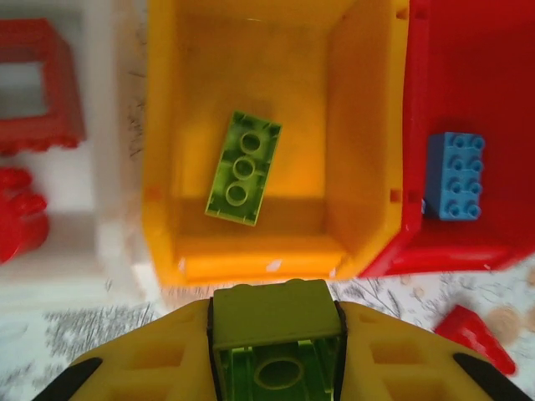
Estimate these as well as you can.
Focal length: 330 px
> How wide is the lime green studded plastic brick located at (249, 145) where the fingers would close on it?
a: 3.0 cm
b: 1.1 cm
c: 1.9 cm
a
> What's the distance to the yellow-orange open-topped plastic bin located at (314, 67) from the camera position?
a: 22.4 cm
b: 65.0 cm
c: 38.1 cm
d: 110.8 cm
a
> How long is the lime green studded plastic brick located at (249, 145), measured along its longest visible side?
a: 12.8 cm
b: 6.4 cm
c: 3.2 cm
b
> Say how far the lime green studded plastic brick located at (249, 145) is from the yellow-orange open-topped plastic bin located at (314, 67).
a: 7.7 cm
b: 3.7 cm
a
